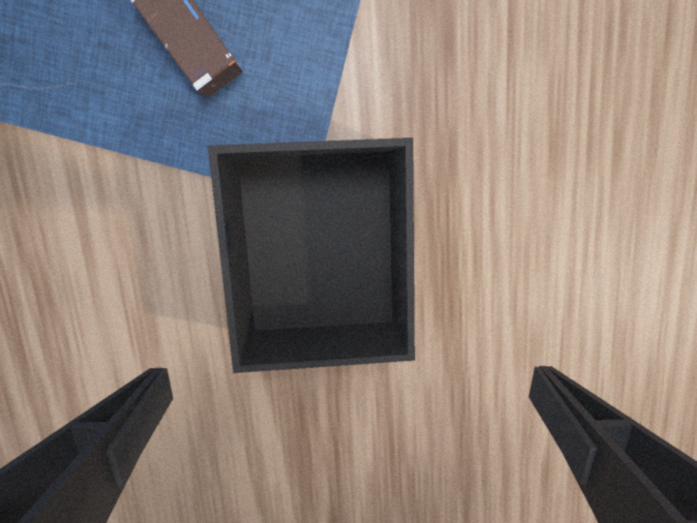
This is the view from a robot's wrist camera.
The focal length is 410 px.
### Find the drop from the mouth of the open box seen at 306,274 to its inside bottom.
roughly 5 cm

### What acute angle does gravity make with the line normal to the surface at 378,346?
roughly 90°

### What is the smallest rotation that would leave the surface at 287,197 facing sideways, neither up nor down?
roughly 90°

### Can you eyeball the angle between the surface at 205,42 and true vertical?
roughly 90°

